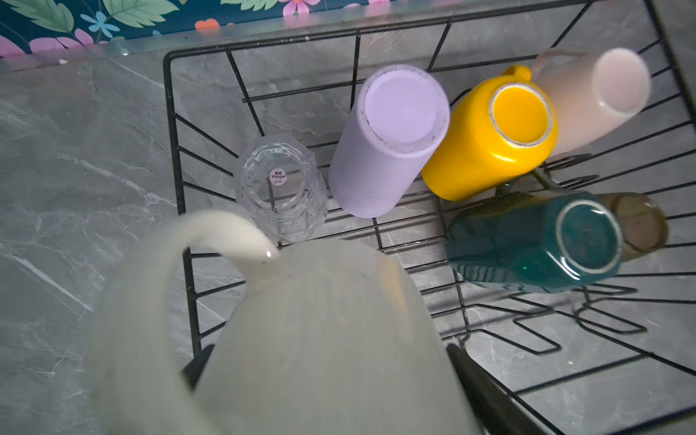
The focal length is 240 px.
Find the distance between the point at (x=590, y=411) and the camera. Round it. About 28 centimeters.
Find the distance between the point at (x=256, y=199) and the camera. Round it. About 18 centimeters.
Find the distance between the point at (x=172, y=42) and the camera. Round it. About 34 centimeters.
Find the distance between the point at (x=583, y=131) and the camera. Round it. About 21 centimeters.
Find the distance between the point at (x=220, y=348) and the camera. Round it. About 6 centimeters.
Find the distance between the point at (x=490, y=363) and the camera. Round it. About 28 centimeters.
